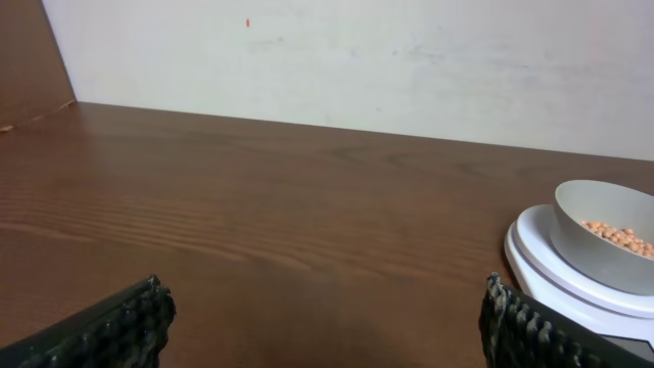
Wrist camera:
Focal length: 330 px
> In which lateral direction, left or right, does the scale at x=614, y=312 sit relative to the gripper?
right
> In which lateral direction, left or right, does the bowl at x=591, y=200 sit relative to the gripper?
right
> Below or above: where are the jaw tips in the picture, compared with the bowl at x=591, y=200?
below
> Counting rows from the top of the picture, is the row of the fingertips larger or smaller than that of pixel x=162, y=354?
smaller
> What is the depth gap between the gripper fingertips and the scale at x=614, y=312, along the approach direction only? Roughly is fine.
approx. 5 inches
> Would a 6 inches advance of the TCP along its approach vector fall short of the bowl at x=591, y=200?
yes
